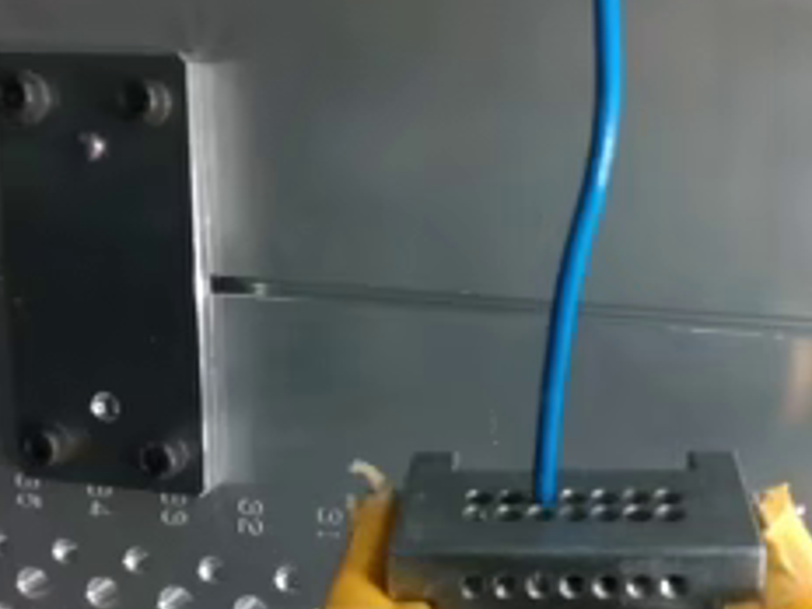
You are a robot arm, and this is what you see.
Estimate the camera's range to the black bracket.
Options: 233 millimeters | 161 millimeters | 110 millimeters | 76 millimeters
Answer: 233 millimeters
how long is the black bracket
Options: 151 millimeters | 99 millimeters
Answer: 99 millimeters
